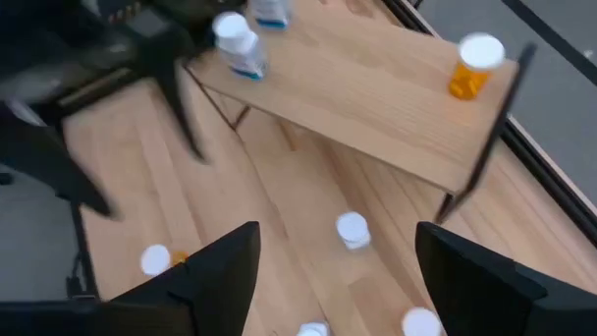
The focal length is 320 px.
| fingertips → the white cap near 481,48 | 0.329m |
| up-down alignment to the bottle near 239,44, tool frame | 0.073m up |
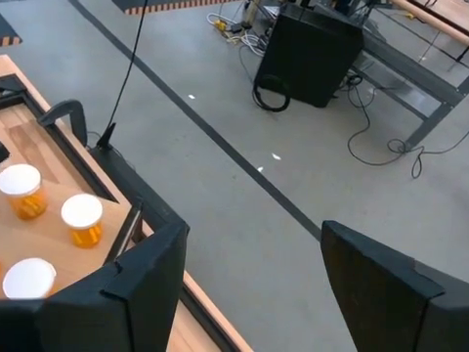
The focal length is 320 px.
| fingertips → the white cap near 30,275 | 0.305m |
